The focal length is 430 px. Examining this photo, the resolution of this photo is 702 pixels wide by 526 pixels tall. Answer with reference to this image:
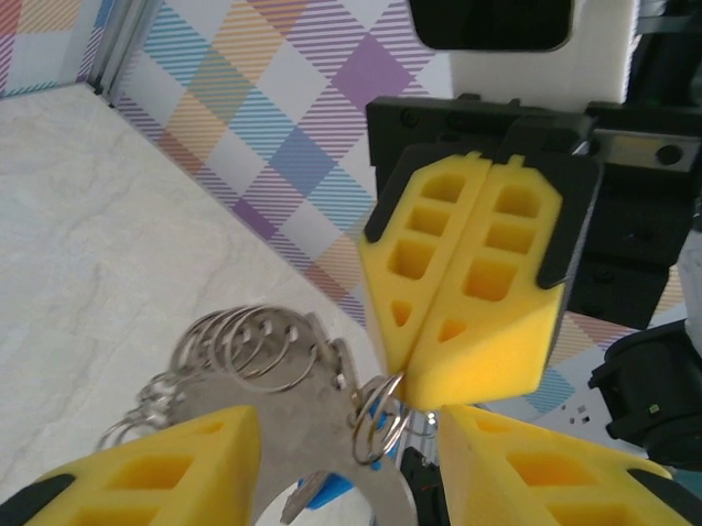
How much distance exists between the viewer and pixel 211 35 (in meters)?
0.65

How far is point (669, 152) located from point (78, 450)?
0.48 meters

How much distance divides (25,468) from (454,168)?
43.3 centimetres

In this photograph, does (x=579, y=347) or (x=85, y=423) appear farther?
(x=579, y=347)

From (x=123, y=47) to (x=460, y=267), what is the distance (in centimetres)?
76.2

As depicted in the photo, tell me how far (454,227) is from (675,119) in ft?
0.24

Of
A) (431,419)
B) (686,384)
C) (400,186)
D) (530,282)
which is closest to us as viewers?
(530,282)

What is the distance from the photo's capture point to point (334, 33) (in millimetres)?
603

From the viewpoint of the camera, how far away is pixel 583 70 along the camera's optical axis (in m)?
0.13

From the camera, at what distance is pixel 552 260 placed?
97mm

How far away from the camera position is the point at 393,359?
9.6 centimetres

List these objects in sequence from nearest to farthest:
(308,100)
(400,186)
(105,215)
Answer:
1. (400,186)
2. (105,215)
3. (308,100)

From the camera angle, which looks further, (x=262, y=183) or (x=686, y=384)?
(x=262, y=183)

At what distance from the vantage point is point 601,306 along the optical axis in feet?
0.48

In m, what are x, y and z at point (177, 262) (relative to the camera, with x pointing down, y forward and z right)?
(-0.001, 0.584, -0.235)

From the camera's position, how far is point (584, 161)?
0.11 meters

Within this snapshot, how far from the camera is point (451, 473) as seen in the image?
80mm

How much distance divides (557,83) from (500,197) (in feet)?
0.17

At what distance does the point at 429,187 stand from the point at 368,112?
46 millimetres

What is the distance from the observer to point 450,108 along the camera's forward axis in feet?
0.45

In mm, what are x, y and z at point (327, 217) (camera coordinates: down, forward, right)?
(-79, 753, -40)

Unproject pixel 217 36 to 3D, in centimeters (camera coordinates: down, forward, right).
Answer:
(-34.2, 64.6, -20.1)
